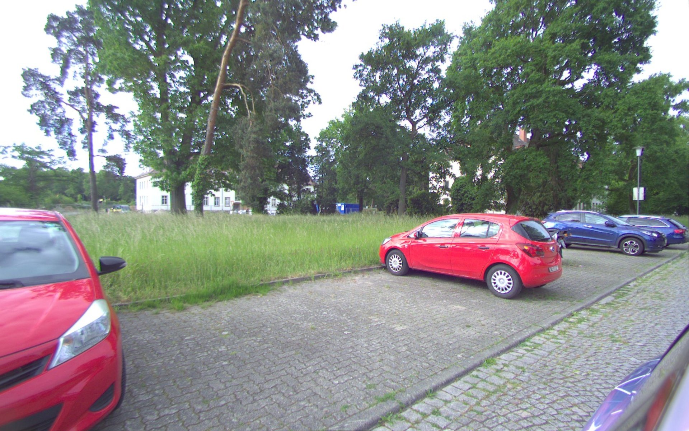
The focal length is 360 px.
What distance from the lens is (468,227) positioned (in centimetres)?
727

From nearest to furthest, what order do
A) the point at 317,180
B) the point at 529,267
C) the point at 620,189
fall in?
1. the point at 529,267
2. the point at 317,180
3. the point at 620,189

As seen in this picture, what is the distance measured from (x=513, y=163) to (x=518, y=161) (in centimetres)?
48

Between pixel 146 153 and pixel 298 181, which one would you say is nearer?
pixel 146 153

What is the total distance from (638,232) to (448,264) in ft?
33.9

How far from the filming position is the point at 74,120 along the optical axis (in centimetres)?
3741

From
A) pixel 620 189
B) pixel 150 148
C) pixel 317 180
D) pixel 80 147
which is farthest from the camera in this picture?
pixel 620 189

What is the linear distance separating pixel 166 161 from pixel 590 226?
2747 cm

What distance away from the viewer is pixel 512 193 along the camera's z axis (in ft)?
119

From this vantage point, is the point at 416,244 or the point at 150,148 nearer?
the point at 416,244

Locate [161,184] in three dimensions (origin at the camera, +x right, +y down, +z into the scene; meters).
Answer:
(-13.25, -1.89, 26.44)

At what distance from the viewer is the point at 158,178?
86.7 feet

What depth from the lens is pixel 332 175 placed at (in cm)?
5330

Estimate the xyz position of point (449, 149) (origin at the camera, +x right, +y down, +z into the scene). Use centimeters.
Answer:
(1027, -559, 3343)

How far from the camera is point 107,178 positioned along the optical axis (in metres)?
36.2

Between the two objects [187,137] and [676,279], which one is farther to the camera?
[187,137]

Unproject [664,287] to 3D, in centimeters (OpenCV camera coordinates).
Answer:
(662, 149, 727)

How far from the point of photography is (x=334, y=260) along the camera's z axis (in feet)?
28.2

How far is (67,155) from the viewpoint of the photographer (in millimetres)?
37191

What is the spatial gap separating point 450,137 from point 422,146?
7.60 ft

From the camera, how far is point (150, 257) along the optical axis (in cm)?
664

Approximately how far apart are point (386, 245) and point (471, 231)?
2098 mm

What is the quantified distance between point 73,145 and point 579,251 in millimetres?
45341
